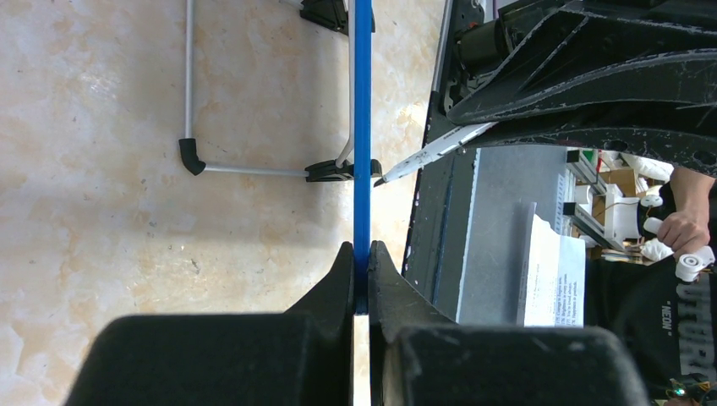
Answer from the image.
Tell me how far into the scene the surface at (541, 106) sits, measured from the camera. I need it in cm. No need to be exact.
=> Its depth is about 18 cm.
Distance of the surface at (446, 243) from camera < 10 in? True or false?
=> false
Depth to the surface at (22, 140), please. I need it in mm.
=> The depth is 194 mm.
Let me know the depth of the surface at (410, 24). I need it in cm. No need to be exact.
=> Estimated at 44 cm.
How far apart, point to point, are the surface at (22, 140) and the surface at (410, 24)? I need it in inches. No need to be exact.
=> Looks like 15 in.
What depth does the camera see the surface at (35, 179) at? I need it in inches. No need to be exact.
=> It's roughly 8 in from the lens.
